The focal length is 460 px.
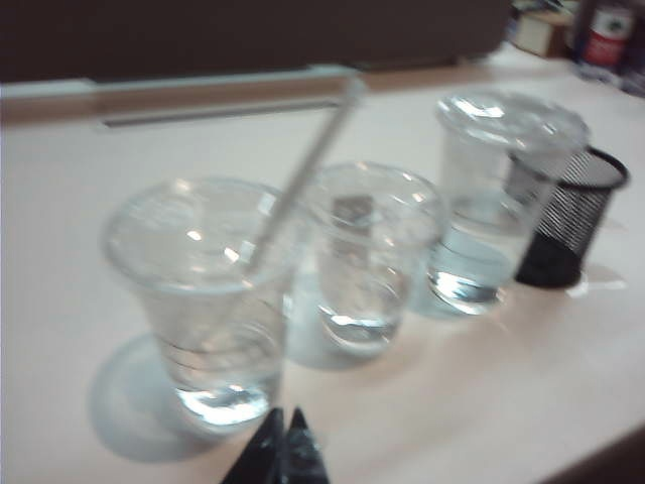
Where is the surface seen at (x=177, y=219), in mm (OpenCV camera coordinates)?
(-76, -12, 228)

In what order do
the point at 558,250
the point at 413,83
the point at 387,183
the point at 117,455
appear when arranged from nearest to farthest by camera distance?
1. the point at 117,455
2. the point at 387,183
3. the point at 558,250
4. the point at 413,83

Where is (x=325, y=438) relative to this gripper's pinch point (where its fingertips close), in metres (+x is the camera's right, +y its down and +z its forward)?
(0.006, 0.078, 0.178)

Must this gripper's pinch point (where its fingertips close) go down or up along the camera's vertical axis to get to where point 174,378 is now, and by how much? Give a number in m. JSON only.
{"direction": "down", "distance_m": 0.035}

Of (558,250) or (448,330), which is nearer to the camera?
(448,330)

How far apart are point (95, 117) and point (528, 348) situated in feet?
1.93

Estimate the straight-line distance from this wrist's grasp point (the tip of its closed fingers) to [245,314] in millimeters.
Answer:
122

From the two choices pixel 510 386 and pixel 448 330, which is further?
pixel 448 330

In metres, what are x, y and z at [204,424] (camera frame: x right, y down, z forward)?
(-0.073, 0.105, 0.266)

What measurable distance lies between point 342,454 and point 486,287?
16.7 centimetres

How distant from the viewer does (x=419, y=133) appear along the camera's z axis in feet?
2.16

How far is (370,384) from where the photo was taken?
0.30m

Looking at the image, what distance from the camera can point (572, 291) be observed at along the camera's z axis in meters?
0.40

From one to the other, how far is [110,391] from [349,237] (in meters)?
0.18

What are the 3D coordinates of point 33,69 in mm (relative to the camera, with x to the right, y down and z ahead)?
(-408, -239, 628)

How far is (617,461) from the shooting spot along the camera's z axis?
0.963 ft

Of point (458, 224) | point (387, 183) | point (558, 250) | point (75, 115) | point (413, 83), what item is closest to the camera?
point (387, 183)

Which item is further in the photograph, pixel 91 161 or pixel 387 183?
pixel 91 161

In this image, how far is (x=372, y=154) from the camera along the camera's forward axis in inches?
23.17

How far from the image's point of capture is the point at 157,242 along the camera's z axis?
0.21 m

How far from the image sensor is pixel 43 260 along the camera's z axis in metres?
0.38

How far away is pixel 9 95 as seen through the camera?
0.65m

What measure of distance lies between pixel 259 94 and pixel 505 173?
53.4 cm

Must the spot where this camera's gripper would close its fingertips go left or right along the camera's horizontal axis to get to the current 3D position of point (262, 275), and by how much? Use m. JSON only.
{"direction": "left", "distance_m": 0.022}

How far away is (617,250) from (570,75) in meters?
0.68

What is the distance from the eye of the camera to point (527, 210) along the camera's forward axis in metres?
0.31

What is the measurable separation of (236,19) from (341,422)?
640mm
